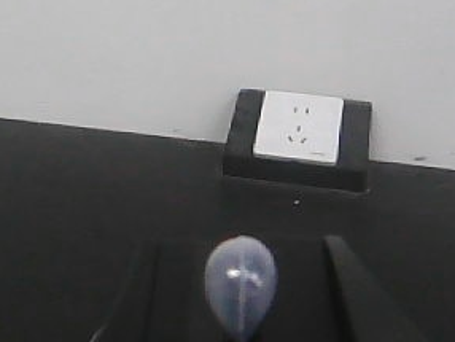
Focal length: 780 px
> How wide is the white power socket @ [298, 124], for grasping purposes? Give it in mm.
86
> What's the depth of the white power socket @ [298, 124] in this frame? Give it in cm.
81.7
